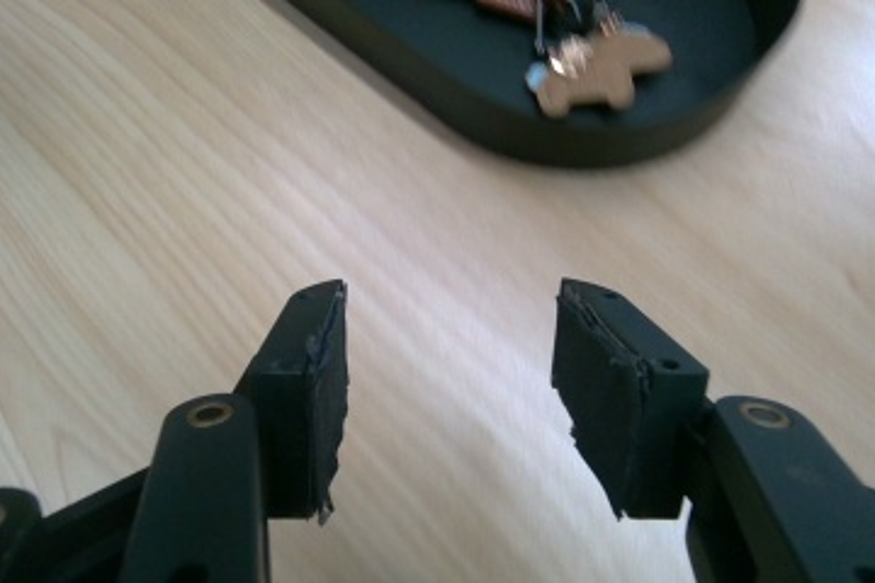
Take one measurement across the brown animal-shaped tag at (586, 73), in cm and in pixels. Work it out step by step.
Physical span ≈ 5.7 cm
Endpoints: (531, 82), (668, 62)
Apparent span = √((668 - 531)² + (82 - 62)²) = 138 px
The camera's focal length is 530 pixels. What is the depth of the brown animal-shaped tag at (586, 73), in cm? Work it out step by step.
Depth = focal length × physical span / apparent span = 530 × 5.7 / 138 = 21.9 cm
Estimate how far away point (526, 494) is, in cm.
16.4
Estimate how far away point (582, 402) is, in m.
0.087
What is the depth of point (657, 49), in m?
0.218
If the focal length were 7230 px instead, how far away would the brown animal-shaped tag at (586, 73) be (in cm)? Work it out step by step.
Depth = focal length × physical span / apparent span = 7230 × 5.7 / 138 = 298.6 cm
